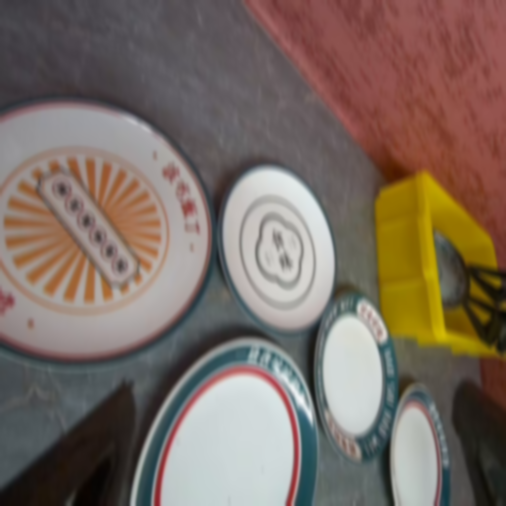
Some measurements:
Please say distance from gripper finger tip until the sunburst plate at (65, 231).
approx 209 mm
